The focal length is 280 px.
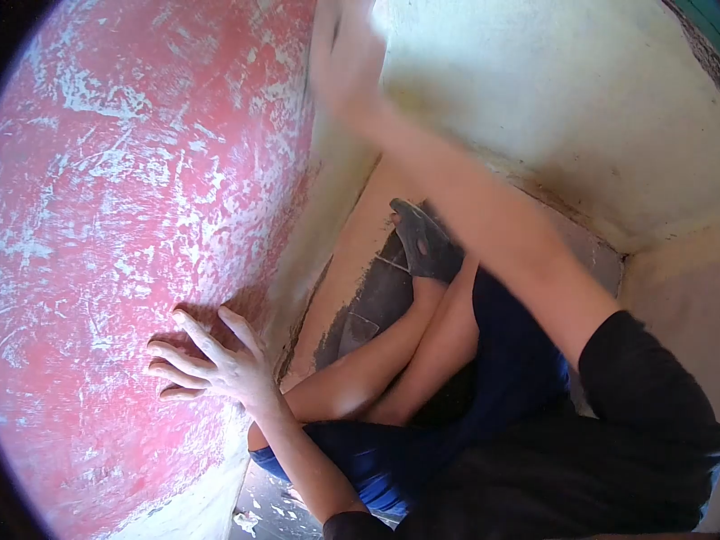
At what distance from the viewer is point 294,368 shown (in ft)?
1.898

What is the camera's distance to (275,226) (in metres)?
0.346

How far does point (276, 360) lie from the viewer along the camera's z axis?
508 millimetres

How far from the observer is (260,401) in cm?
31.3

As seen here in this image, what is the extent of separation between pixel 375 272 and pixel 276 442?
0.391 metres

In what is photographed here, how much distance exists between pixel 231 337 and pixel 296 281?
6.61 inches

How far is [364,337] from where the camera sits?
0.572 m

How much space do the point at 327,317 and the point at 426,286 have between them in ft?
0.737

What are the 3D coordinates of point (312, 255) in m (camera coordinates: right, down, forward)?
(-0.086, -0.026, 0.499)

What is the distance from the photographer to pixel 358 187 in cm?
56.5

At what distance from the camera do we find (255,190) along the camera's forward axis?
276mm

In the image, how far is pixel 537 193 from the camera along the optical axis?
1.695ft

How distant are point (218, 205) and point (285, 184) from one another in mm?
112

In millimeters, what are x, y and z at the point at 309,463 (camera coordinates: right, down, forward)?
(-77, 267, 313)

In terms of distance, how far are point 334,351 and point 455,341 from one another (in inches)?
10.73

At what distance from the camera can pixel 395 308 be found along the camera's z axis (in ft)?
1.868

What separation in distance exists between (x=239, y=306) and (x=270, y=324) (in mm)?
115

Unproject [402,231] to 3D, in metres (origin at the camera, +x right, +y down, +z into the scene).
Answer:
(0.078, -0.071, 0.500)
